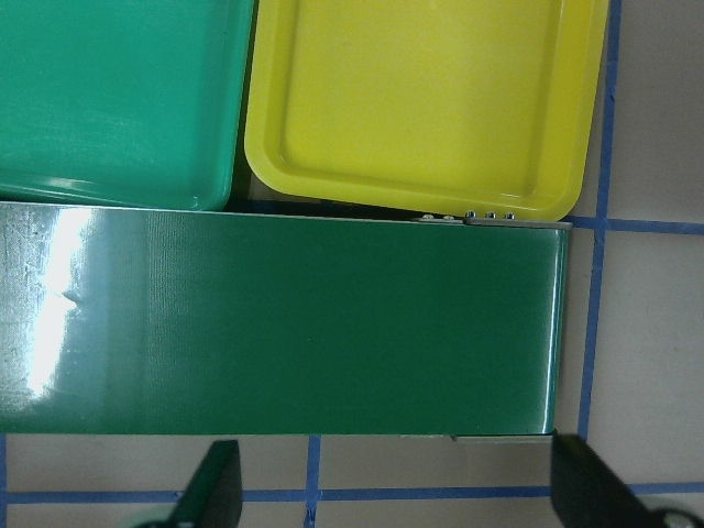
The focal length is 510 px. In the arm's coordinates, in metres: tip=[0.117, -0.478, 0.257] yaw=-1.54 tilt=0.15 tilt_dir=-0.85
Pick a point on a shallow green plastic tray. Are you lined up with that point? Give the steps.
Shallow green plastic tray: pixel (121, 92)
Going straight down, the gripper lands at: (340, 345)
Offset right in the picture ≈ -0.156 m
Offset up in the picture ≈ 0.188 m
Picture right, in the arm's axes = (cos(yaw), sin(yaw)) = (cos(-1.54), sin(-1.54)) = (0.031, -1.000)
Picture up, in the arm's axes = (-sin(yaw), cos(yaw)) = (1.000, 0.031)
Move = offset right × picture right + offset up × picture up = -0.156 × (0.031, -1.000) + 0.188 × (1.000, 0.031) = (0.183, 0.162) m
Target = tip + move = (0.117, -0.478) + (0.183, 0.162) = (0.300, -0.316) m
Length of the move = √(0.183² + 0.162²) = 0.244 m
Lined up (within 0.02 m)? 0.244 ≥ 0.02, so no
